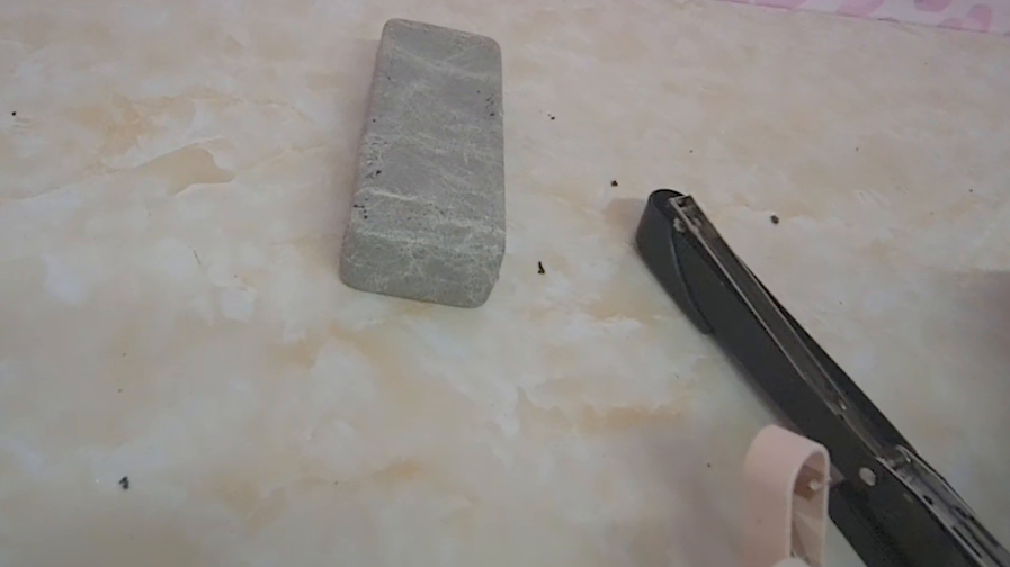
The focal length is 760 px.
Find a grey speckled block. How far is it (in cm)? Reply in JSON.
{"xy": [425, 226], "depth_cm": 30.4}
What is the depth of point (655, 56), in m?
0.515
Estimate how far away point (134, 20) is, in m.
0.426
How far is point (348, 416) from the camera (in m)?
0.278
